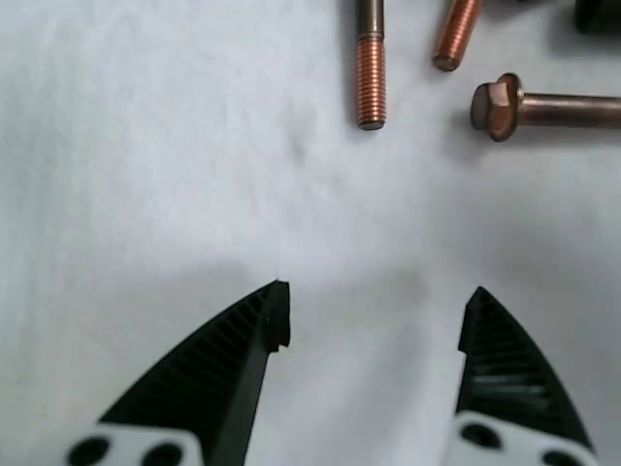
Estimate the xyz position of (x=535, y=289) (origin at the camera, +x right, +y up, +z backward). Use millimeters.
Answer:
(68, -17, -134)

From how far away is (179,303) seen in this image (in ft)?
0.46

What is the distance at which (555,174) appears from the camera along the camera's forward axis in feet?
0.46

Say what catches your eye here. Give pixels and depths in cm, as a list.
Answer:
- worktop (145, 146): 15.0 cm

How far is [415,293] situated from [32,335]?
0.12 m

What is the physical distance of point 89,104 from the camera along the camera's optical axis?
0.509ft

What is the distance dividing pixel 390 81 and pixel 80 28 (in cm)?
11.4

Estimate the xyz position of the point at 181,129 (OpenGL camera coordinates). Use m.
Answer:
(-0.044, 0.036, -0.150)

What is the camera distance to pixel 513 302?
13.5cm

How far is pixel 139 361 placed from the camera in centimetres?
14.1

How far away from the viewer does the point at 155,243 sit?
5.67 inches

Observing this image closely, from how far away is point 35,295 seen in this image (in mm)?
145

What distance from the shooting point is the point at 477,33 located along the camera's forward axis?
0.15 m

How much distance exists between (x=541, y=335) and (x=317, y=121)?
9.7 centimetres

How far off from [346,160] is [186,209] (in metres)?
0.06
